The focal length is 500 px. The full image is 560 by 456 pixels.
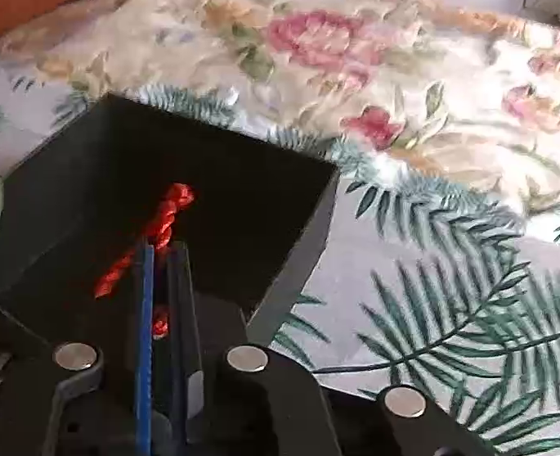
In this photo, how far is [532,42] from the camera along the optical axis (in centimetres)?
102.5

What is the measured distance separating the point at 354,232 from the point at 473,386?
0.102m

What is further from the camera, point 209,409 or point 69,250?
point 69,250

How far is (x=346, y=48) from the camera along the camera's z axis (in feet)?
3.159

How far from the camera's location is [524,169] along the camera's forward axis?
0.732m

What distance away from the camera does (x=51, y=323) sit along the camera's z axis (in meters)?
0.213

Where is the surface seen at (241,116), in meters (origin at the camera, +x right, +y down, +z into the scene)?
(-0.057, -0.167, 0.747)

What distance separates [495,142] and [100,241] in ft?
2.333

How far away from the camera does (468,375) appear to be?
20.9cm

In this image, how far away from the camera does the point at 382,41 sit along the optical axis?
0.994 m

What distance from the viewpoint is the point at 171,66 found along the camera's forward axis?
0.865 meters

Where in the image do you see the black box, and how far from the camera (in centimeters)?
[244,171], 22.6 centimeters

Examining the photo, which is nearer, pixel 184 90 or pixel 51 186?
pixel 51 186

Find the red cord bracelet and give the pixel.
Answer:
(162, 228)

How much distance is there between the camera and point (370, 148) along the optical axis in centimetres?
73.5

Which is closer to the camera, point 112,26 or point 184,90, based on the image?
point 184,90

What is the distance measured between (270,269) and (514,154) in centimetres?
66.4

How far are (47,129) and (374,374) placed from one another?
0.254 meters

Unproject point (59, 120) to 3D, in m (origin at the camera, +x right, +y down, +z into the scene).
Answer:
(-0.151, -0.072, 0.316)
